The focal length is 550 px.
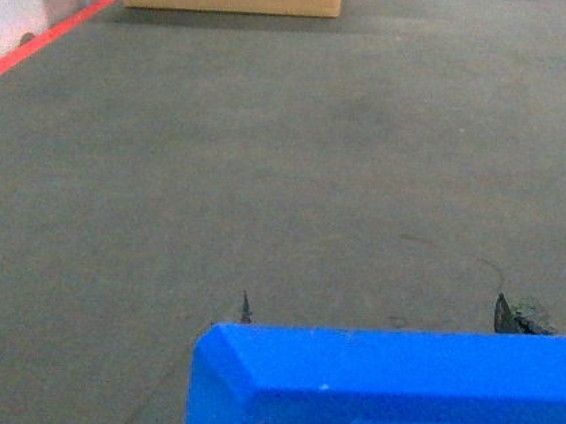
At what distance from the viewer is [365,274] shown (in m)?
0.440

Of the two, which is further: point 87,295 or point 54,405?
point 87,295

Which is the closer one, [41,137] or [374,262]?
[374,262]

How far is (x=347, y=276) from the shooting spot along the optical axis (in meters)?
0.439

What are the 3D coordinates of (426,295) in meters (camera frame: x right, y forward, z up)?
(0.111, 0.418, -0.064)

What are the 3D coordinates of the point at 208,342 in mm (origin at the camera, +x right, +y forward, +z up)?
(-10, 79, -18)

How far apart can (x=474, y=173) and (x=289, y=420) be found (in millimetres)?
553

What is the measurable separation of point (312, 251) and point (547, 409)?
0.400 metres

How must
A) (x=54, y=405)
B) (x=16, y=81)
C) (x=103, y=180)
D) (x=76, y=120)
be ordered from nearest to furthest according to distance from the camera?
(x=54, y=405) < (x=103, y=180) < (x=76, y=120) < (x=16, y=81)

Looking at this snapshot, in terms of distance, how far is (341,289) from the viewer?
0.425 meters

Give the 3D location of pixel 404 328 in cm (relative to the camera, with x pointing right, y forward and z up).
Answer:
(8.7, 38.9, -8.4)

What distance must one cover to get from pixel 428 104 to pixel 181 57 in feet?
1.364

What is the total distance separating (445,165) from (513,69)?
1.316 feet

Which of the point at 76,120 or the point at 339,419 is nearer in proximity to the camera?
the point at 339,419

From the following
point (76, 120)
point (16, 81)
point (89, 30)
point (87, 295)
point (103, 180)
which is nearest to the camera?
point (87, 295)

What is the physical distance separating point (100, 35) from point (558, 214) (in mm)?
844

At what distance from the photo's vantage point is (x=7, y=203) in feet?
1.772

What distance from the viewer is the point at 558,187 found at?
1.817 ft

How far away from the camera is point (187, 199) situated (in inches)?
21.25

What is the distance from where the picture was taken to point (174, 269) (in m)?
0.451

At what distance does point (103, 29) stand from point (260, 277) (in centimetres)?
80.1

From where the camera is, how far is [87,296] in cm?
42.7

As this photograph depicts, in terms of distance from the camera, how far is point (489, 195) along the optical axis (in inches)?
21.29
